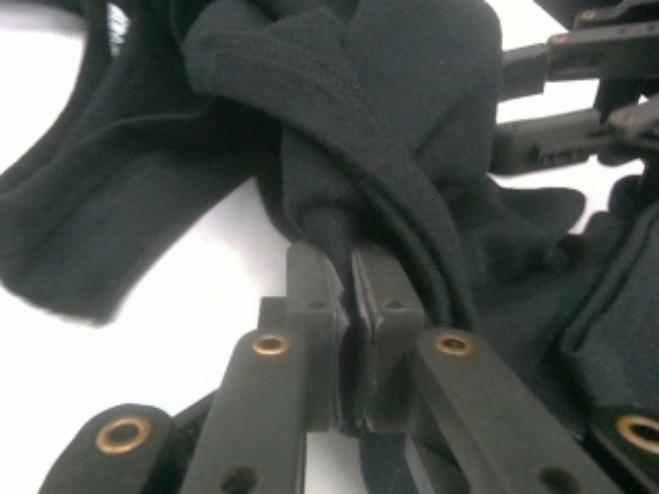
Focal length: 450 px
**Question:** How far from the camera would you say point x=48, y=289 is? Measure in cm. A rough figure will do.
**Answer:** 14 cm

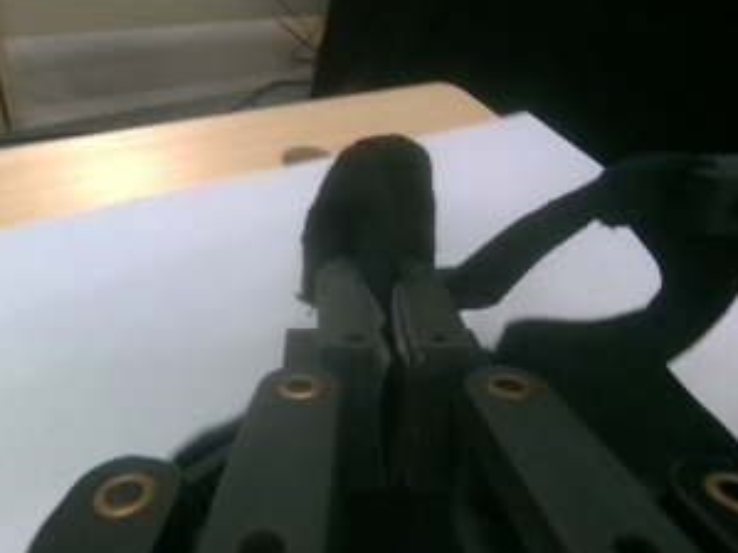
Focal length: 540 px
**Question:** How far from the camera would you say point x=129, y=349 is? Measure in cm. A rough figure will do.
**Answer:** 25 cm

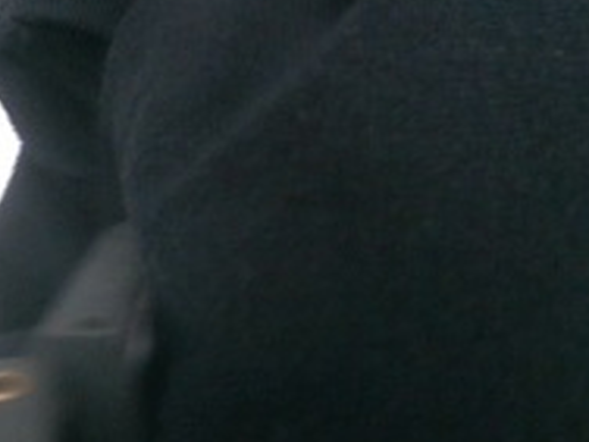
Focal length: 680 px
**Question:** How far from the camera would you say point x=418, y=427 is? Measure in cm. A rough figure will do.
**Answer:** 6 cm

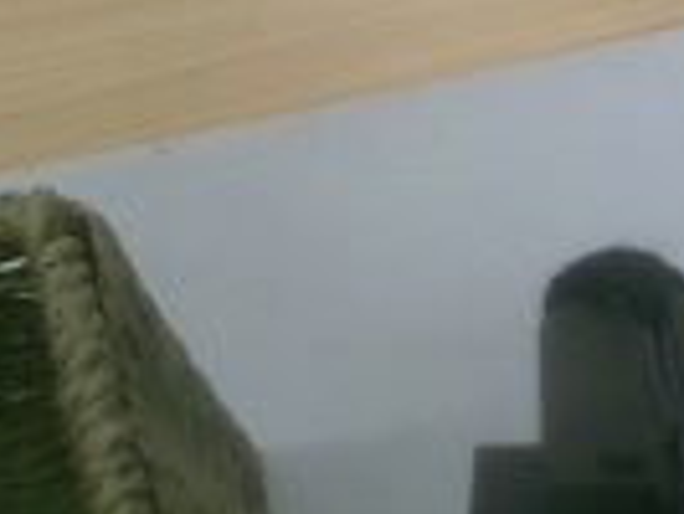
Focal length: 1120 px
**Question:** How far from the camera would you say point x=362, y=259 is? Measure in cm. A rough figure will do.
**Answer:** 27 cm

